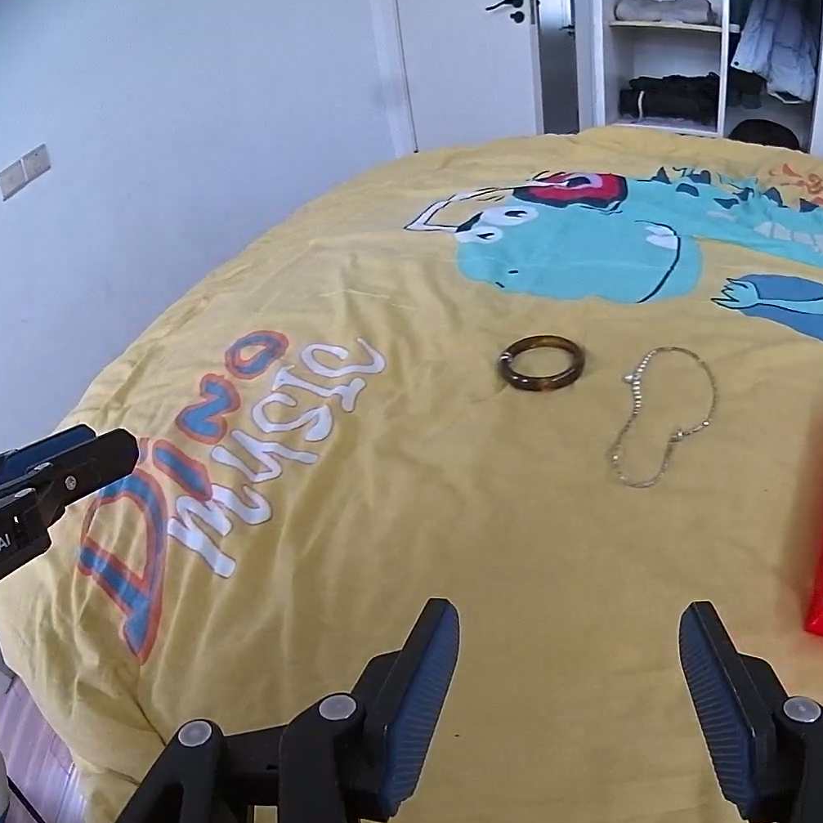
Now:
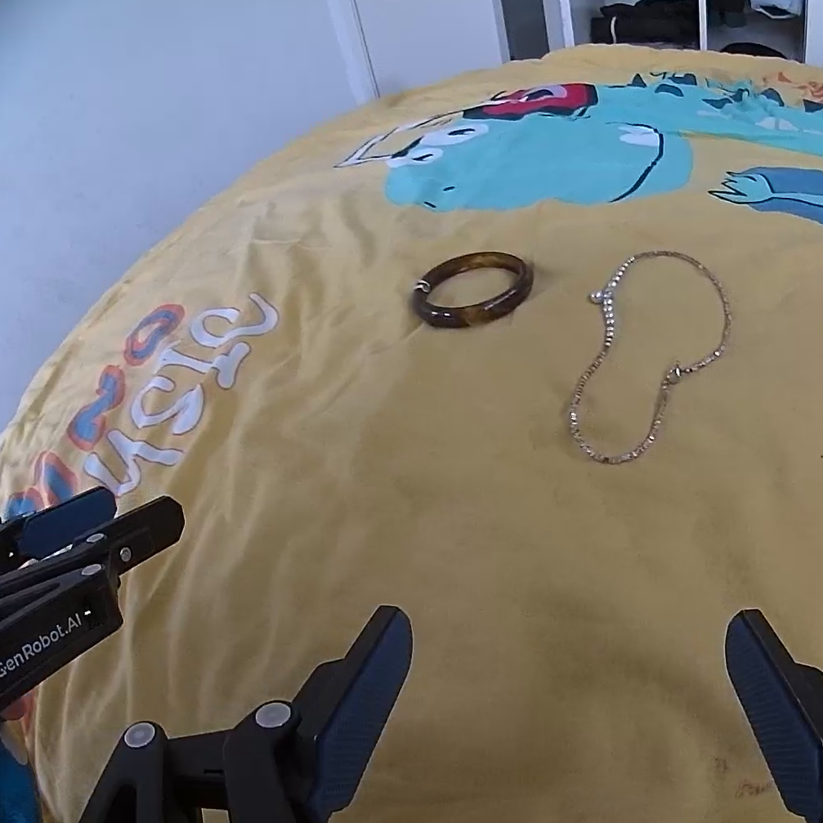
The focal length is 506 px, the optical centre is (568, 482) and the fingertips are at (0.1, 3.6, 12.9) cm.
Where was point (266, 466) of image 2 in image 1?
[397, 472]
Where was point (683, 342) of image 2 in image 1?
[684, 413]
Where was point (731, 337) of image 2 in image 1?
[715, 412]
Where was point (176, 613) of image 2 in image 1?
[333, 563]
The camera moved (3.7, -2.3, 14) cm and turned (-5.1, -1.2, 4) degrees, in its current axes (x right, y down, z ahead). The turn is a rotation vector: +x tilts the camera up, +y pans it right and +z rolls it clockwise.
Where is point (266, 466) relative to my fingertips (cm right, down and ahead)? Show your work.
In image 1: (397, 472)
Lens distortion: too large to triangulate
Estimated depth: about 23.5 cm
Right of the camera: about -16.1 cm
Down from the camera: about -0.9 cm
From the fingertips = (right, down, depth) - fingertips = (-16.1, -0.9, 23.5) - (0.1, 3.6, 12.9) = (-16.2, -4.5, 10.6) cm
Would the fingertips close on that exact spot? no
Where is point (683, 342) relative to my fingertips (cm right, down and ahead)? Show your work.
In image 1: (684, 413)
Lens distortion: too large to triangulate
Estimated depth: about 25.5 cm
Right of the camera: about 6.1 cm
Down from the camera: about -7.4 cm
From the fingertips = (right, down, depth) - fingertips = (6.1, -7.4, 25.5) - (0.1, 3.6, 12.9) = (6.0, -11.0, 12.6) cm
Would the fingertips close on that exact spot? no
